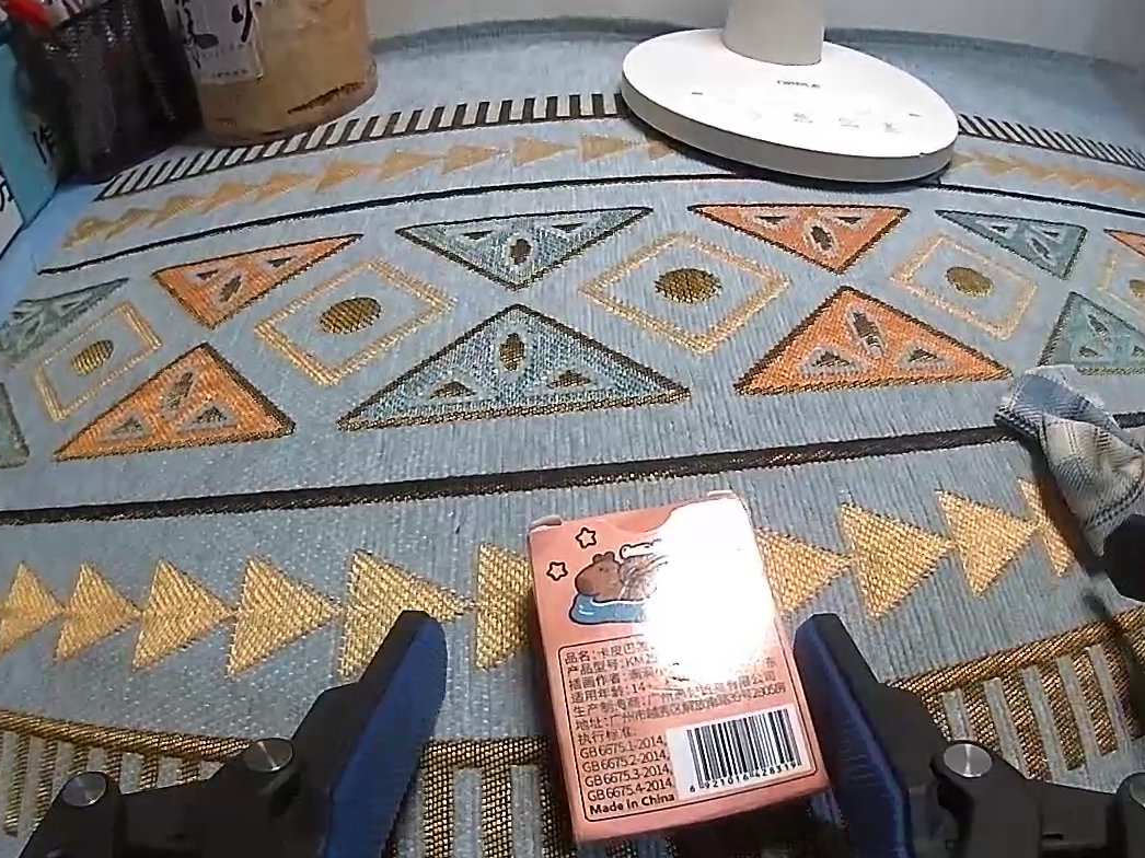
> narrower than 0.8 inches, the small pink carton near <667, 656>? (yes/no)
No.
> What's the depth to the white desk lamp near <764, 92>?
Roughly 10.0 inches.
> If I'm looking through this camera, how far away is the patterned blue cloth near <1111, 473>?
Roughly 5.3 inches.
